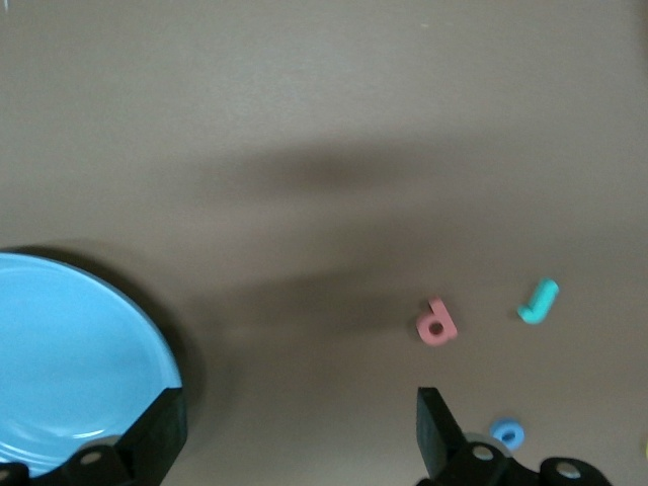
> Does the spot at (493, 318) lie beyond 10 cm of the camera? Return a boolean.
true
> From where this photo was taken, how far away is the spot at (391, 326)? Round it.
28 cm
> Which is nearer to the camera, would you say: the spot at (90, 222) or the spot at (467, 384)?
the spot at (90, 222)
